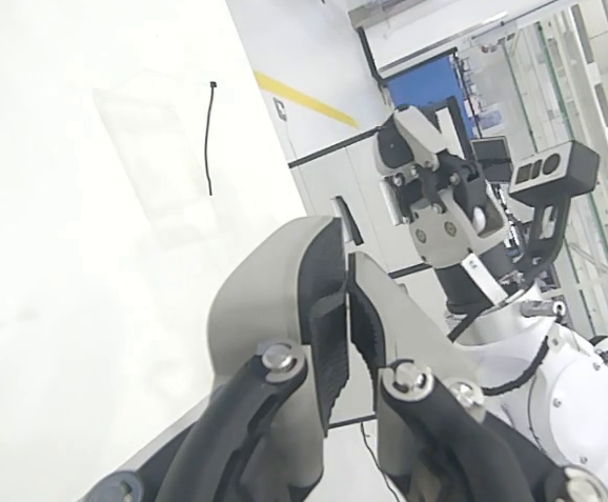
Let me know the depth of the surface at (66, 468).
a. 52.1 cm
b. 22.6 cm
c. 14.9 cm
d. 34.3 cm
b
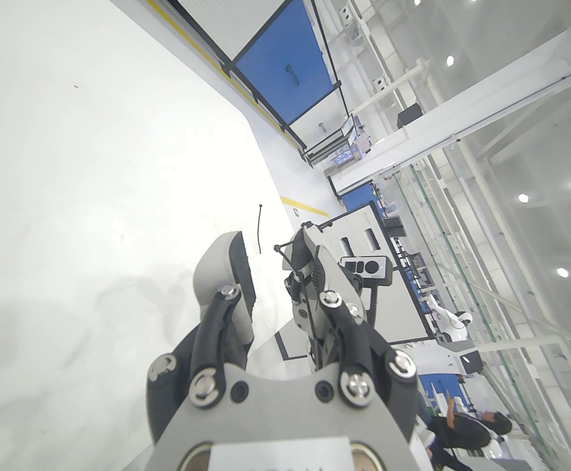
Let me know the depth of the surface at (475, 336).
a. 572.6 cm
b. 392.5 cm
b
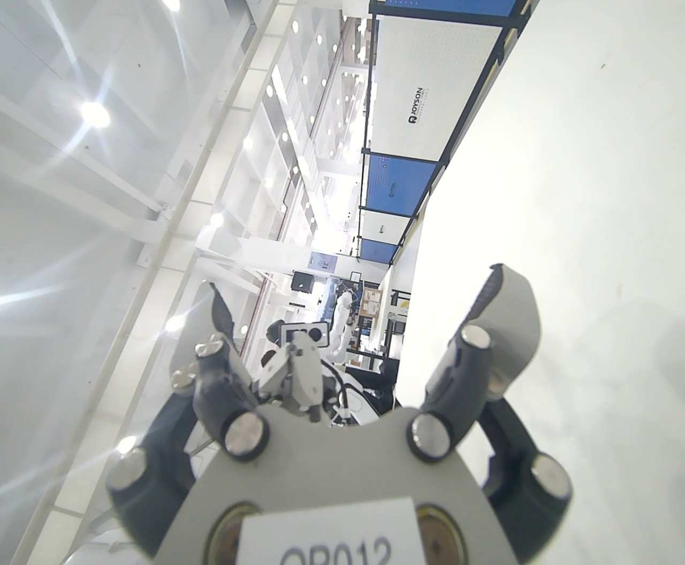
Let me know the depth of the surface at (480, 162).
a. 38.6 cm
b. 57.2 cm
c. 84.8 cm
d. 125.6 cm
a
